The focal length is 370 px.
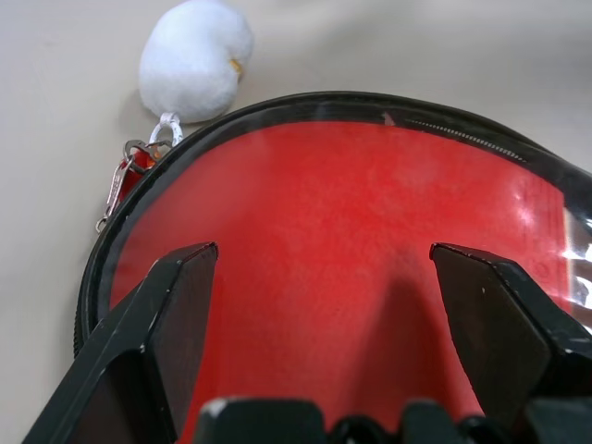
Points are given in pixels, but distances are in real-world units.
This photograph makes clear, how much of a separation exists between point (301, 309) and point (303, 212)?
0.04 m

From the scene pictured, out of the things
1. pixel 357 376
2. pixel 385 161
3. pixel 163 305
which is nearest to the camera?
pixel 163 305

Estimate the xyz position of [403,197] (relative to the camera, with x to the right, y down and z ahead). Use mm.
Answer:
(39, -10, 128)

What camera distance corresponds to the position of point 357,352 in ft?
0.32

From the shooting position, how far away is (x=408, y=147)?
0.469ft

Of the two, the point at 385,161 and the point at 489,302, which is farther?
the point at 385,161

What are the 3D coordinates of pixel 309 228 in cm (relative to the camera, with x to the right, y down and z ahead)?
(0.5, 0.1, 12.1)

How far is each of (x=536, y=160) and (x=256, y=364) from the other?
0.12 m

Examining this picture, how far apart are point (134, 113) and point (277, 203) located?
4.39 inches

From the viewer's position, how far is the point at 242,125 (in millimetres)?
150

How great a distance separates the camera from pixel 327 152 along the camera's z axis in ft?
0.47

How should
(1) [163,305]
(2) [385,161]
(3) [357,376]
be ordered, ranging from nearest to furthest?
1. (1) [163,305]
2. (3) [357,376]
3. (2) [385,161]

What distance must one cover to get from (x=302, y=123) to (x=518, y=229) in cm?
9.1

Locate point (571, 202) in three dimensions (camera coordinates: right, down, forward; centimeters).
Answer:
(9.7, -0.8, 12.5)

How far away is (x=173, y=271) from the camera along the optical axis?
74mm

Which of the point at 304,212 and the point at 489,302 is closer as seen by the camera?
the point at 489,302

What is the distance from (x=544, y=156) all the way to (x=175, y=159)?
0.14 m

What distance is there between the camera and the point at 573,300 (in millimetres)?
109

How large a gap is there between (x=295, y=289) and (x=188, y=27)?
0.428 ft

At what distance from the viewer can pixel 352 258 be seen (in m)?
0.11

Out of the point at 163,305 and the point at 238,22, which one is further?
the point at 238,22

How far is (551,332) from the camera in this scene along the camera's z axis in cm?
6.0

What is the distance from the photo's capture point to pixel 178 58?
0.16 m
